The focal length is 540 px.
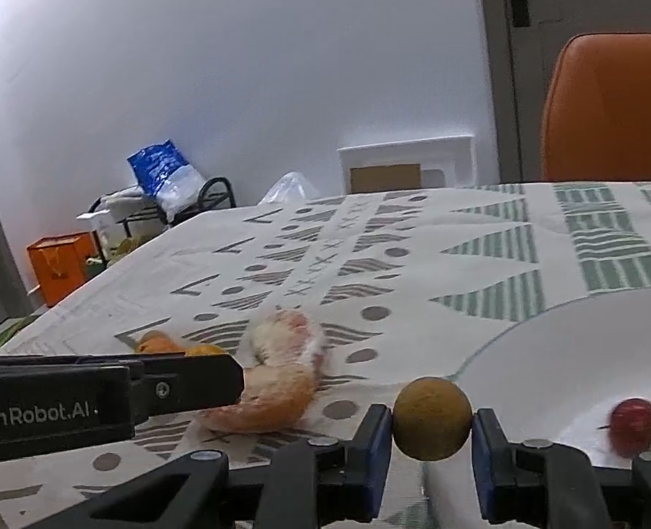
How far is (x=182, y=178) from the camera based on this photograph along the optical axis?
6.453 feet

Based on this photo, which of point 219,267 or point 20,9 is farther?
point 20,9

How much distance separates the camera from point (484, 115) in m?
1.618

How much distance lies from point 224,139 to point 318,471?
6.557 feet

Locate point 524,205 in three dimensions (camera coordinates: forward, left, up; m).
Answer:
(0.458, -0.176, 0.054)

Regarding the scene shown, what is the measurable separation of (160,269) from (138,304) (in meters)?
0.083

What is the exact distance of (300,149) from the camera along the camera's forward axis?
1.890 meters

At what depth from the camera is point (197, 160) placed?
2060 millimetres

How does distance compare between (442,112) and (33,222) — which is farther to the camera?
(33,222)

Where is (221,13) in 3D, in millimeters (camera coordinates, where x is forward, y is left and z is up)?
(1780, 404, 890)

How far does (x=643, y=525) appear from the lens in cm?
6.7

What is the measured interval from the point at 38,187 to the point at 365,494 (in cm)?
281.3

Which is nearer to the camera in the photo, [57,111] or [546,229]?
[546,229]

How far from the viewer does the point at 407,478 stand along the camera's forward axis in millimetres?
213

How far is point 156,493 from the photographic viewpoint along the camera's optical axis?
0.080 m

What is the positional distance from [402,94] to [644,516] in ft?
5.692

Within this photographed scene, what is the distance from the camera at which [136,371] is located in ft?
0.430

